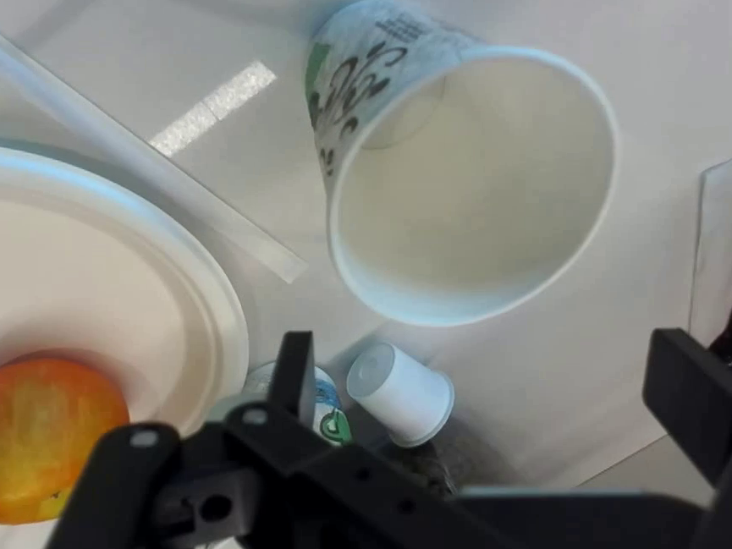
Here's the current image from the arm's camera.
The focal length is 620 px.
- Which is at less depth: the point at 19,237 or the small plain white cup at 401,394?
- the point at 19,237
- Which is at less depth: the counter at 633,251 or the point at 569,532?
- the point at 569,532
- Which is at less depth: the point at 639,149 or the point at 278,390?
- the point at 278,390
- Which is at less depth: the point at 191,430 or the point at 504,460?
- the point at 191,430
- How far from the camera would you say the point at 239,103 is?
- 25.6 centimeters
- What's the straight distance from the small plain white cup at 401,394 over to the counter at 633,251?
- 16.4 centimeters
